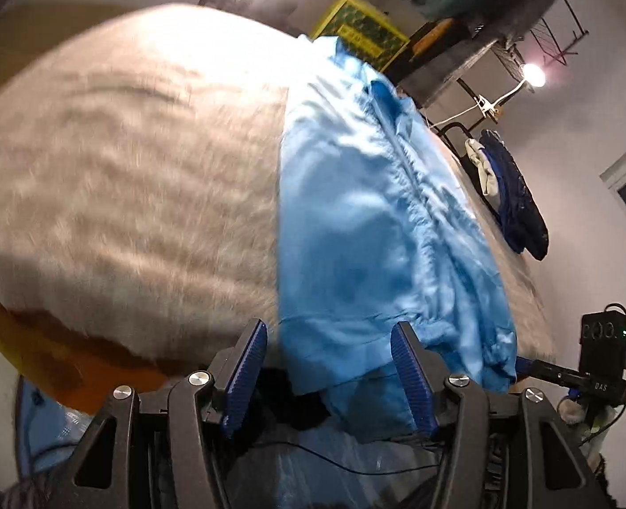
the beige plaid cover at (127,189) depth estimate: 124 mm
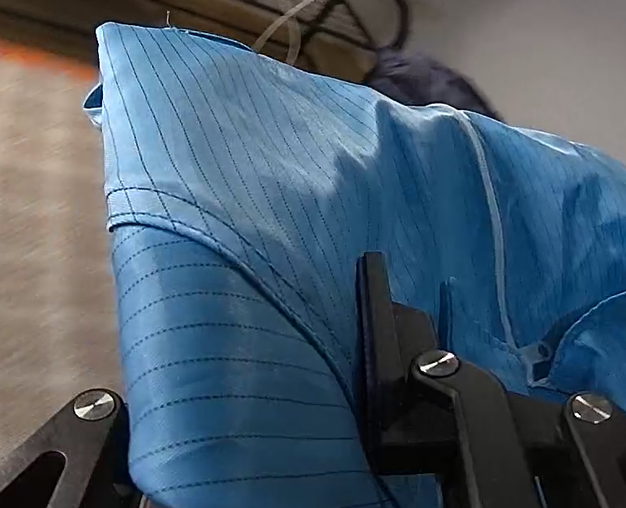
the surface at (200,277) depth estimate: 84 mm
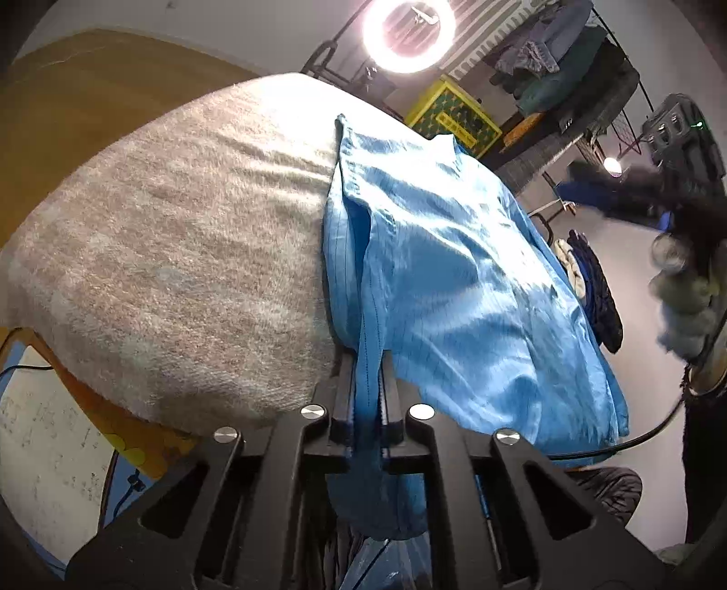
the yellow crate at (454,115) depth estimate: 905 mm
